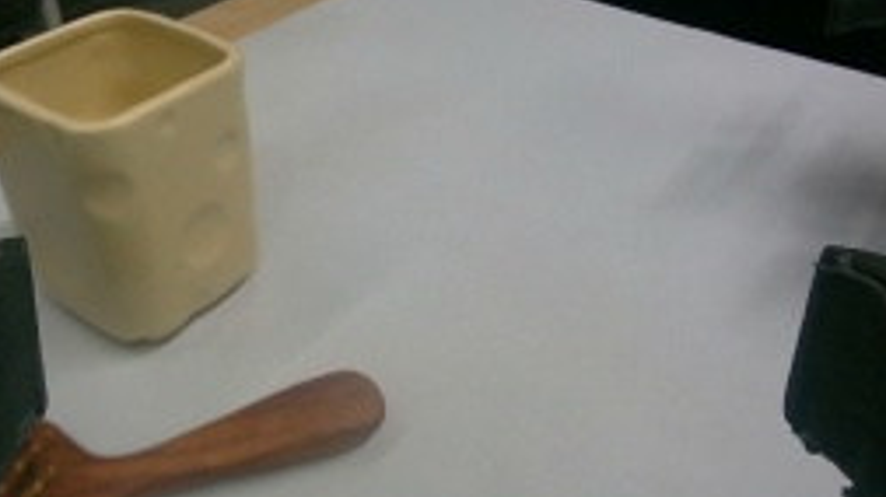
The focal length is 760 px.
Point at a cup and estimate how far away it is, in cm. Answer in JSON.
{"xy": [155, 148], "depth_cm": 26.9}
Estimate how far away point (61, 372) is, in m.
0.32
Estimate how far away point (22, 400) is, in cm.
8.4
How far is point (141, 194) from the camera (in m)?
0.27
